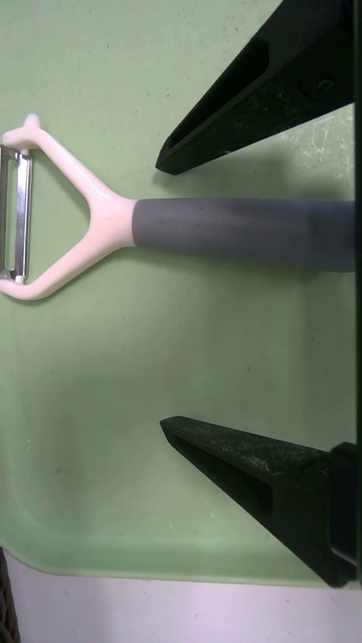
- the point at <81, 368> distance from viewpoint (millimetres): 133
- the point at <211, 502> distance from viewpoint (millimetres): 136
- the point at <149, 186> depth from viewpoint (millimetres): 125
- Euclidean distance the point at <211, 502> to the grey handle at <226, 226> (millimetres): 111
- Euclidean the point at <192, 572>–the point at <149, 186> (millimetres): 159
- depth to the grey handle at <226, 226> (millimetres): 105
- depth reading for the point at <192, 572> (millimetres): 135
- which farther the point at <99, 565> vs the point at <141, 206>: point at <99, 565>
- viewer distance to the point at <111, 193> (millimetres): 120
